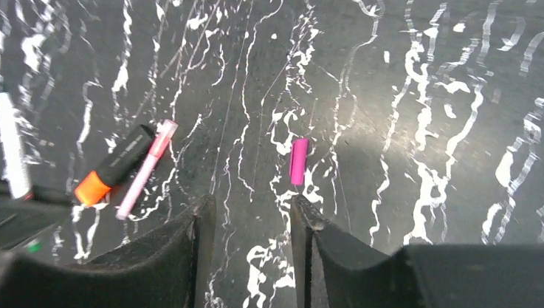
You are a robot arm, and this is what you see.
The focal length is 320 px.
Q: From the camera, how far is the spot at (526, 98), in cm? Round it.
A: 25 centimeters, roughly.
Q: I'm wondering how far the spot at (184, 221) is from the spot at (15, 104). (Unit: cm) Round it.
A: Around 39 centimeters, point to point.
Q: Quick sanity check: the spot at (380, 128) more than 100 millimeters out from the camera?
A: Yep
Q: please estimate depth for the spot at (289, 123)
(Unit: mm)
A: That's 298 millimeters.
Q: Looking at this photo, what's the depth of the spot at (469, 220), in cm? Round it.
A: I'd estimate 27 centimeters.
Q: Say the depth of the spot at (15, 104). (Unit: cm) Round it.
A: Close to 37 centimeters.
